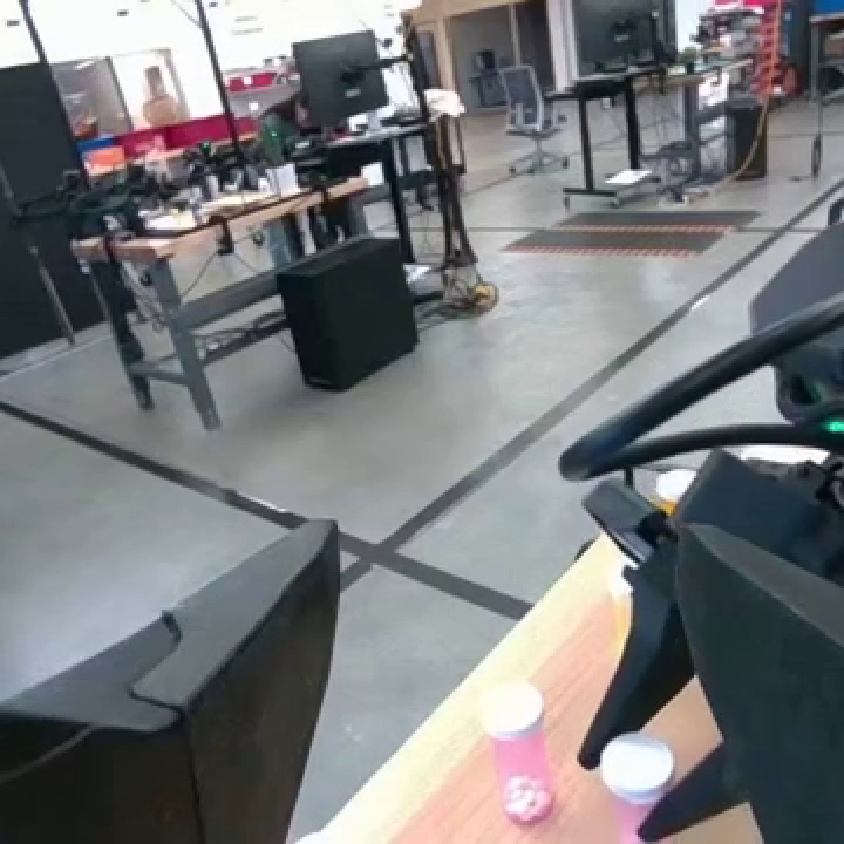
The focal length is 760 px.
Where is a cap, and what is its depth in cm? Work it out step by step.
Position in the image: (634, 753)
Edge pixels: (601, 768), (674, 768)
Size in pixels = 674 - 601 = 73 px
True size ≈ 2.6 cm
Distance from the camera = focal length × true size / size in pixels = 760 × 2.6 / 73 = 27.1 cm
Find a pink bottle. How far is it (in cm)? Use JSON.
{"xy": [514, 702], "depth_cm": 31.8}
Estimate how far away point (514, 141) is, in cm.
634.6
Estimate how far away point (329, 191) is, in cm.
364.5
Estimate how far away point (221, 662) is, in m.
0.07
